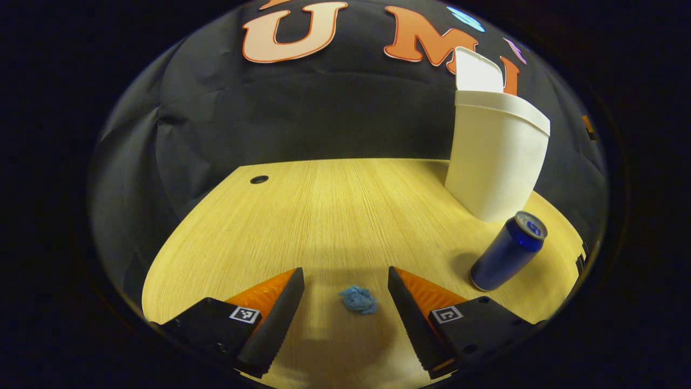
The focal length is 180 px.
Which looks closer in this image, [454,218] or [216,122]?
[454,218]

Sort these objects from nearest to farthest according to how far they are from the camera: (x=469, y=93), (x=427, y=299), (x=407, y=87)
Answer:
(x=427, y=299) → (x=469, y=93) → (x=407, y=87)

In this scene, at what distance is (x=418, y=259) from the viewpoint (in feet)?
0.700

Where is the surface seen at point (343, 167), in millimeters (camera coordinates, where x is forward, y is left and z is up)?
(521, 3, 106)

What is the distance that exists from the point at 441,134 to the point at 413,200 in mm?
371

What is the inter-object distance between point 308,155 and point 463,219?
0.518 metres

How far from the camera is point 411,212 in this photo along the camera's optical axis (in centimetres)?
31.3

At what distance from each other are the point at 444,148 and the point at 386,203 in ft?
1.419

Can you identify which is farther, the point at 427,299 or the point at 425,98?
the point at 425,98

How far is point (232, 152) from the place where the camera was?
1.741ft

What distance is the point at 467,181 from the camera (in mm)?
304

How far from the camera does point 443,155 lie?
1.910ft

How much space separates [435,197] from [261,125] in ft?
1.910

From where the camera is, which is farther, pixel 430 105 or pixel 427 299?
pixel 430 105

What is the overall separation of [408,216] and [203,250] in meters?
0.386

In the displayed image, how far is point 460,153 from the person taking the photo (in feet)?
1.037

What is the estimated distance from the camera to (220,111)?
424mm

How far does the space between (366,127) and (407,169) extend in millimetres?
205

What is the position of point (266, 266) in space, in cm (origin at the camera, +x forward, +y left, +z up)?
(21.0, 11.0, -10.9)

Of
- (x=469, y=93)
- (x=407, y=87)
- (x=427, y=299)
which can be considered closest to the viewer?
(x=427, y=299)

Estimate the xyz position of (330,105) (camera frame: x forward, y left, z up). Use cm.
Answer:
(47.3, 4.4, 32.9)

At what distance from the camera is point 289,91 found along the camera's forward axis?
0.425 meters

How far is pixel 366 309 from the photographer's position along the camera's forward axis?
0.148 meters
